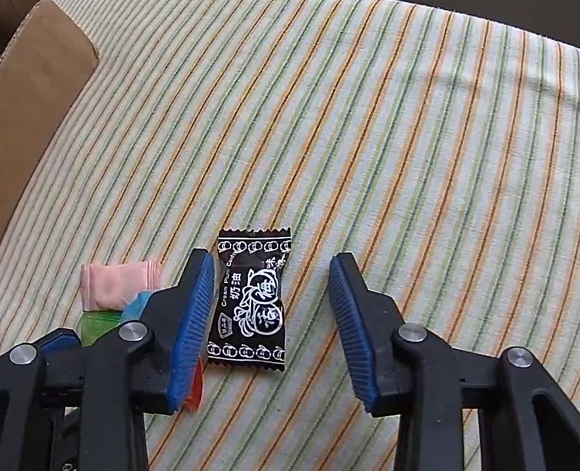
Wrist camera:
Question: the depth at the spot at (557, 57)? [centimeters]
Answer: 12.2

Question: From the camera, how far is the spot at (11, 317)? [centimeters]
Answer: 16.5

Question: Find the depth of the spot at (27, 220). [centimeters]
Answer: 18.0

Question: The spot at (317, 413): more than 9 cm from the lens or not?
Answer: yes

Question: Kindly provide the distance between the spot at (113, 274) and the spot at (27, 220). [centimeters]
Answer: 8.5

